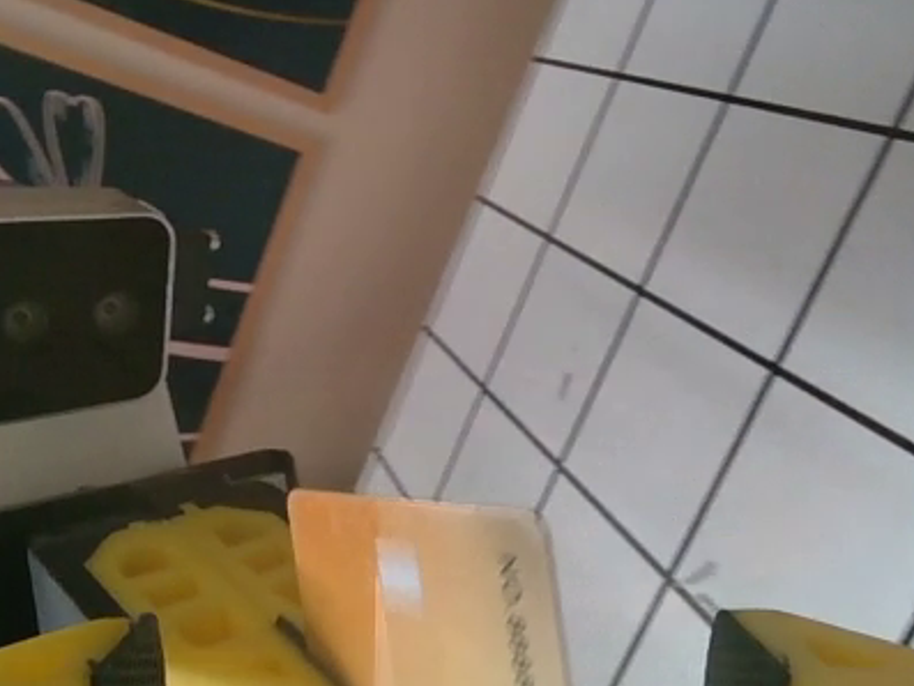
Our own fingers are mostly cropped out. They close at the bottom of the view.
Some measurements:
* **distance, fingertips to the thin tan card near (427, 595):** 2 centimeters
